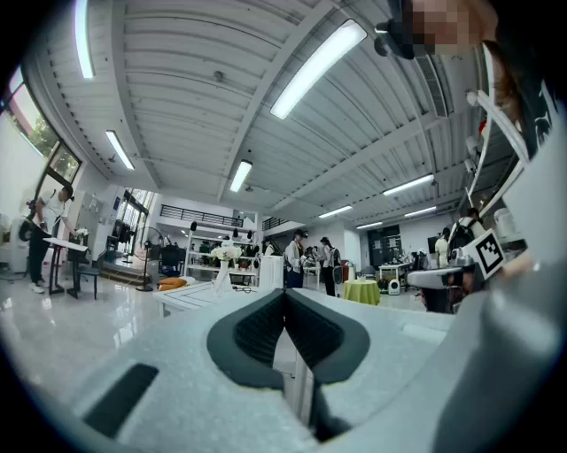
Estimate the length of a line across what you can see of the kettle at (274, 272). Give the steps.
True size ≈ 13.4 cm
Edges: (260, 272), (283, 272)
Apparent size = 283 - 260 = 23 px
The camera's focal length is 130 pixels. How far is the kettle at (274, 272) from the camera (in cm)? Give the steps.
Depth = focal length × true size / apparent size = 130 × 13.4 / 23 = 75.7 cm
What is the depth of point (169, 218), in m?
4.352
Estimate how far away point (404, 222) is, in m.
4.291
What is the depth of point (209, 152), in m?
2.225
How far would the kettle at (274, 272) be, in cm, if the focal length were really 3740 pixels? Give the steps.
Depth = focal length × true size / apparent size = 3740 × 13.4 / 23 = 2179.0 cm
